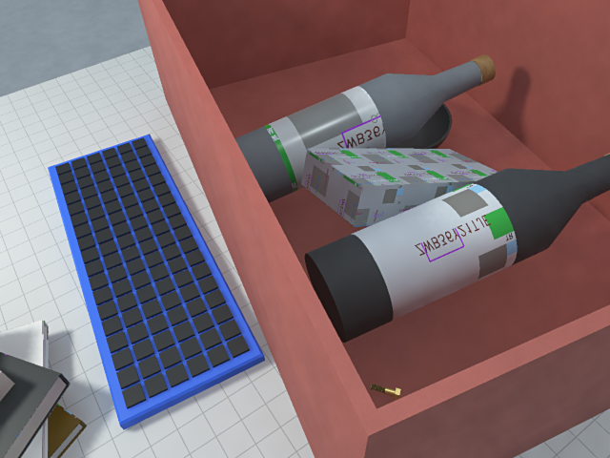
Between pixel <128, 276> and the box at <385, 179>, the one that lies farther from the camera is pixel <128, 276>.
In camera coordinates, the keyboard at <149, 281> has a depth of 50 centimeters.
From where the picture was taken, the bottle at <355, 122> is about 51 centimeters away.
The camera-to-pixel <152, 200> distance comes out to 57 centimeters.
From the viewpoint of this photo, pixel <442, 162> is 50 centimeters away.
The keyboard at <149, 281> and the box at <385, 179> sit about 25 centimeters from each other.
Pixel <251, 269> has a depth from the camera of 40 centimeters.
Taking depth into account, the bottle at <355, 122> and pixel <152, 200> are 24 centimeters apart.
